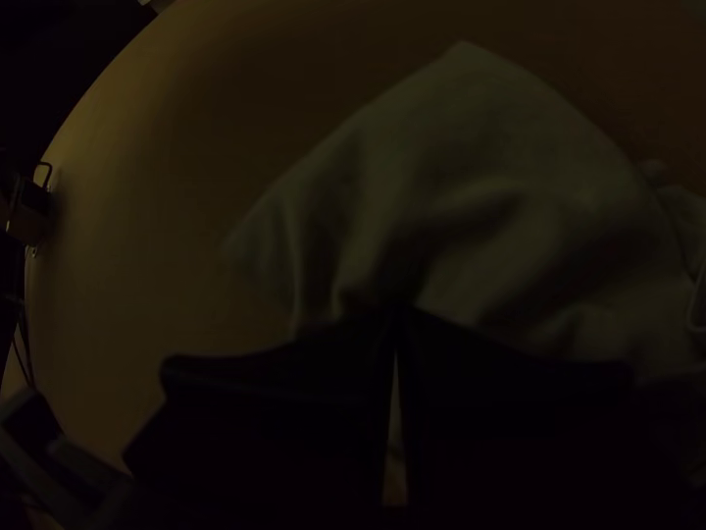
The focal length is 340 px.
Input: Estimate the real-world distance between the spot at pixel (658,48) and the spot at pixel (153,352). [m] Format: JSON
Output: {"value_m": 0.393}
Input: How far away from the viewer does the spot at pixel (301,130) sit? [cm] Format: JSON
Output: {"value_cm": 18.6}
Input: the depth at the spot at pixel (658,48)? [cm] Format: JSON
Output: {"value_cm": 12.0}
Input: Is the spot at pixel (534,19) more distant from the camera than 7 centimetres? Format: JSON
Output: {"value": true}
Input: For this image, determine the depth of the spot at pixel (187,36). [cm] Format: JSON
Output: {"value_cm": 31.1}
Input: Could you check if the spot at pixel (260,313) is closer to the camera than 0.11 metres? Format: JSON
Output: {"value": false}
